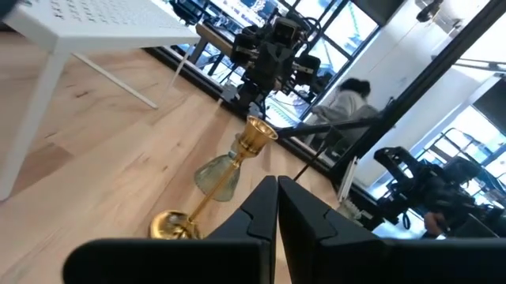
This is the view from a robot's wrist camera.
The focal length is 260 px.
In gripper-forward terms, how far away is the gold holder seen at (172, 226) from the tips? Report lengths in centimetres. Roughly is fine. Spell it out. Answer: fourteen centimetres
To point directly at the gold holder seen at (172, 226), which way does the arm need to shift in the wrist camera view, upward or downward? Answer: down
How far do I shift left or right to line up with the gold holder seen at (172, 226)? Report lengths in centimetres. Roughly is fine. Spell it out. Answer: ten centimetres left
